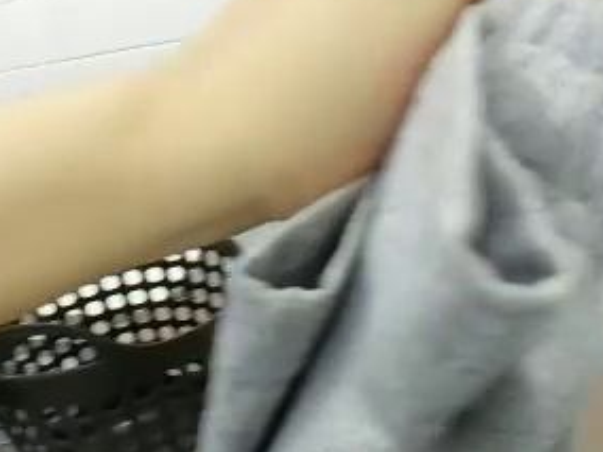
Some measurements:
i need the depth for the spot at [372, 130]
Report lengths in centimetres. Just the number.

17.0

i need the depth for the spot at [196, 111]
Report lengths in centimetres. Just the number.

17.1

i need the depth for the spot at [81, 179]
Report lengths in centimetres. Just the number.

17.2

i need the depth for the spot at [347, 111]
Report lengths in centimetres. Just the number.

16.8

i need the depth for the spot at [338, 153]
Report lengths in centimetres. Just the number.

17.0

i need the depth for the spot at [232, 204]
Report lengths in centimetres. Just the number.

17.4

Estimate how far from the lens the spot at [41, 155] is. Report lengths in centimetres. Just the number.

17.1

